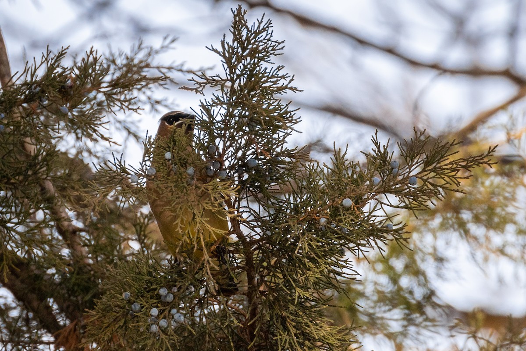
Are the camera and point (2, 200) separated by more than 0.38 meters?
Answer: yes
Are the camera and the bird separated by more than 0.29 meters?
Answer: yes
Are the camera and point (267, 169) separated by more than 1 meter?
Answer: no
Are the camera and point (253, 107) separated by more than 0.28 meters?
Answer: yes
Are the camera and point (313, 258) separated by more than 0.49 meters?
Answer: yes
